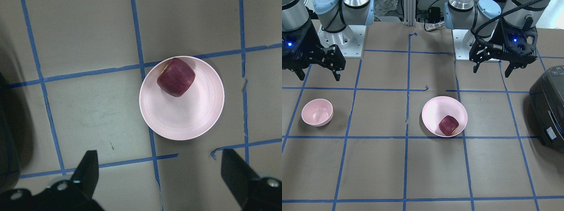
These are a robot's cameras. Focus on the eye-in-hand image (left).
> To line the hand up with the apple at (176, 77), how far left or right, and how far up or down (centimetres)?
right 4.7 cm and up 4.0 cm
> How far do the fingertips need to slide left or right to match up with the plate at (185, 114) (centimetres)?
right 7.8 cm
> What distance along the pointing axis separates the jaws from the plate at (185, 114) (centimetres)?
about 33.8 cm
